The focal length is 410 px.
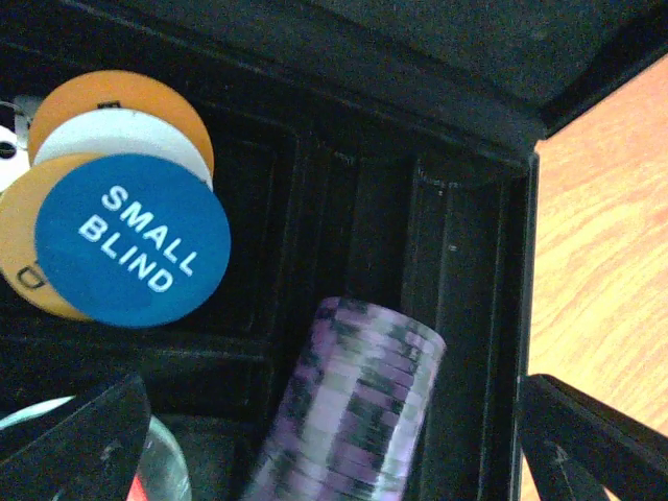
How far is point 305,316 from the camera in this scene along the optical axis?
145 mm

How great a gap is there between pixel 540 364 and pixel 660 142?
17.7 centimetres

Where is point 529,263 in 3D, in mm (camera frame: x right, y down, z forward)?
(79, 4, 161)

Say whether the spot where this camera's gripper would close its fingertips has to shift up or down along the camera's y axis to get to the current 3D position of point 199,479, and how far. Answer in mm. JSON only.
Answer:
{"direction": "down", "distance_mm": 37}

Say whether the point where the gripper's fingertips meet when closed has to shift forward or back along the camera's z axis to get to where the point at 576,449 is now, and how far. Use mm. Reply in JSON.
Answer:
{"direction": "back", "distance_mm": 22}

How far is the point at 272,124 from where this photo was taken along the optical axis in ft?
0.43

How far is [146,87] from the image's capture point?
0.367 feet

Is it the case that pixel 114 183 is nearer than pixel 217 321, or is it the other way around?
pixel 114 183

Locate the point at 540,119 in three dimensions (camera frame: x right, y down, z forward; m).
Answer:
(0.082, -0.052, 0.158)

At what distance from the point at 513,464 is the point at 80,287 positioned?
157 mm

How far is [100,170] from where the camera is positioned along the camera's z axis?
0.10 meters

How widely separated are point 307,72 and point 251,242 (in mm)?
58

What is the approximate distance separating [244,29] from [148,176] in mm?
49

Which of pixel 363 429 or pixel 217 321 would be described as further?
pixel 217 321

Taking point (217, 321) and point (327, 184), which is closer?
point (217, 321)

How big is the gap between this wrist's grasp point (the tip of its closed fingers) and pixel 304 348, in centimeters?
3.3

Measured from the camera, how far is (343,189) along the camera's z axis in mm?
157

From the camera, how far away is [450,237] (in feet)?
0.58

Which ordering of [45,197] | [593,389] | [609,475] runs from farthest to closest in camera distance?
[593,389]
[45,197]
[609,475]

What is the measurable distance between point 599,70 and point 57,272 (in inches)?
7.23

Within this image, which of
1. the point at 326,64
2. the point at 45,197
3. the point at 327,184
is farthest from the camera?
the point at 327,184

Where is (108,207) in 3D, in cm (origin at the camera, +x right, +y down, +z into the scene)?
(-5.7, -1.2, 10.4)

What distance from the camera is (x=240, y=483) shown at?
12.3cm

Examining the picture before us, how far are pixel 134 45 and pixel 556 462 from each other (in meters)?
0.14

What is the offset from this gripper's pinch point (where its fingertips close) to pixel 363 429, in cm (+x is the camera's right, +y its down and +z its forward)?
(0.8, 1.3, 1.5)

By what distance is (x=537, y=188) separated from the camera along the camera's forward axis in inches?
6.52

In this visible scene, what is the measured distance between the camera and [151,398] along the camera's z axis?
11.9 cm
